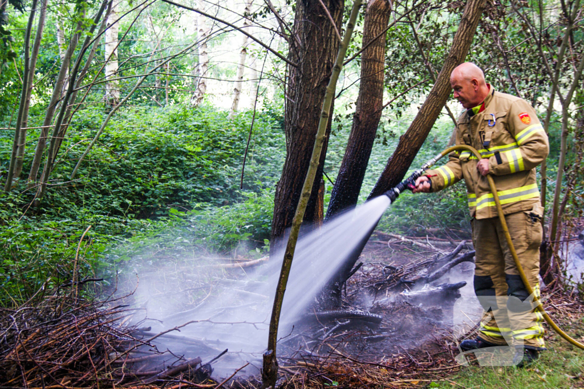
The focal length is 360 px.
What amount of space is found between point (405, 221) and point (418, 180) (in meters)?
3.87

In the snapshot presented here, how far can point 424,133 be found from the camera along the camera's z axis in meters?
3.29

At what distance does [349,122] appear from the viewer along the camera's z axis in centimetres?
1294

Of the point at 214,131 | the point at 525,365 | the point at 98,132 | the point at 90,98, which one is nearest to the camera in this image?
the point at 525,365

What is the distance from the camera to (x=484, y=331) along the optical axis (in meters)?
2.82

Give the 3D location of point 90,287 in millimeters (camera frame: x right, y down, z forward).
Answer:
(-1968, 916, 3518)

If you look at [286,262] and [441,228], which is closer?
[286,262]

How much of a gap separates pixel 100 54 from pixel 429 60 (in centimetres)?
986

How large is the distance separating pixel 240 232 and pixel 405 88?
3.07 metres

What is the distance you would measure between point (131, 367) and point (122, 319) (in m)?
0.72

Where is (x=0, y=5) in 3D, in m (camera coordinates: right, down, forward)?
(-2.36, -1.53, 2.91)

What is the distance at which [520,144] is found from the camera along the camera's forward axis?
8.48 feet

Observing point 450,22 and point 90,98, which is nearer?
point 450,22

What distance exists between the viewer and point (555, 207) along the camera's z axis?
389 centimetres

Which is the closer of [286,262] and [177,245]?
[286,262]

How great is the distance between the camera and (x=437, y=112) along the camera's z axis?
129 inches

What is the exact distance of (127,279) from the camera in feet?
12.4

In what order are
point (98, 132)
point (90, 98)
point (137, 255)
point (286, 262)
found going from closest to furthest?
1. point (286, 262)
2. point (137, 255)
3. point (98, 132)
4. point (90, 98)

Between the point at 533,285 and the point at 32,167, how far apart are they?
618cm

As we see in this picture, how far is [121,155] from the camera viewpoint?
682 centimetres

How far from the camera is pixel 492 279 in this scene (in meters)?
2.87

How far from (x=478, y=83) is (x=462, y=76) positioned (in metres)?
0.13

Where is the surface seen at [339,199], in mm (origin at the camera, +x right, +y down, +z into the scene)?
(472, 51, 3604)
